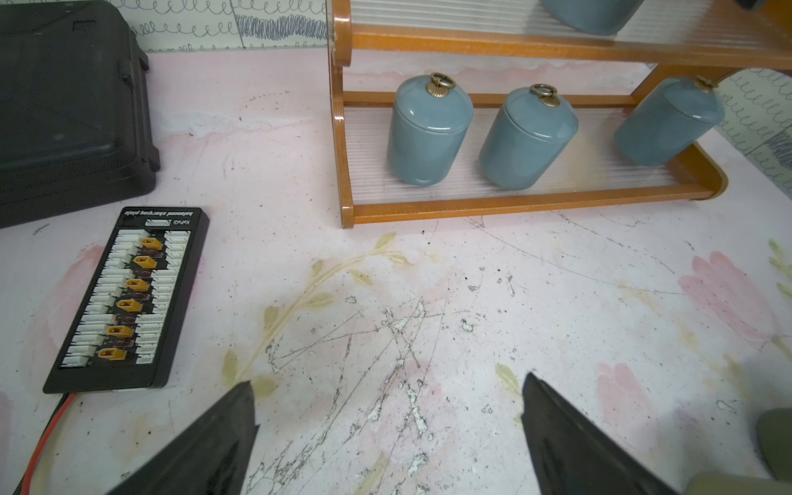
How far do the arm's fingertips sit from the neighbour canister at x=600, y=17? Straight-line range from the fingertips to the neighbour canister at x=600, y=17: 30.6 cm.
Please say if the sage green canister at x=680, y=110 is on the left or right of the tool. In the photo, the sage green canister at x=680, y=110 is found to the right of the gripper.
Required end-effector translation to the pale blue canister at x=433, y=107? The fingertips will meet the pale blue canister at x=433, y=107 after a gripper-frame move of 3.7 cm right, 7.5 cm up and 20.5 cm forward.
